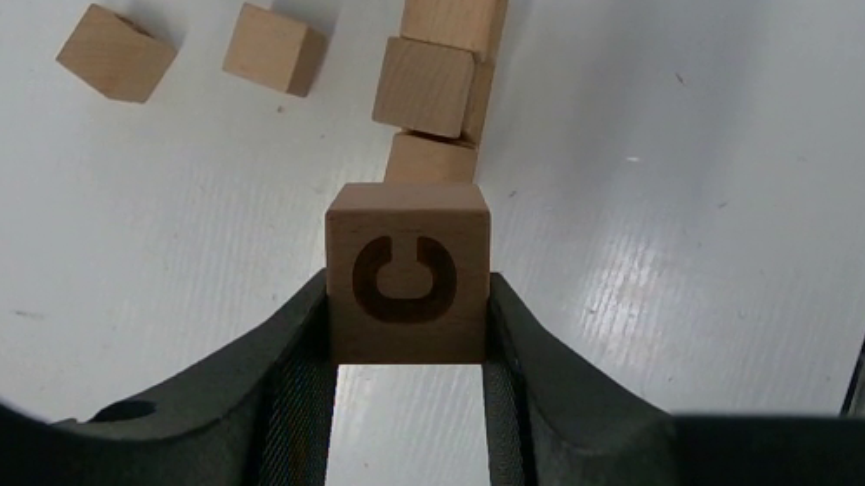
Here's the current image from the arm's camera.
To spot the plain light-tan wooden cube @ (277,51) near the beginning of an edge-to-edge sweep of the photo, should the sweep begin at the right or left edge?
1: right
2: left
2: left
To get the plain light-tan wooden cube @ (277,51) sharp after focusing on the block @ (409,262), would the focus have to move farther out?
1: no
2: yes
2: yes
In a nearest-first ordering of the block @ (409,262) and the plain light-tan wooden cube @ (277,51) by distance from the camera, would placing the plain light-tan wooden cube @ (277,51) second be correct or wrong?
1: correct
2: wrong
1: correct
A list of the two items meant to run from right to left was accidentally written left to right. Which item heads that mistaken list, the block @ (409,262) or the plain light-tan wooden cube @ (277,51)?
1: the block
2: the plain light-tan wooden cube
2: the plain light-tan wooden cube
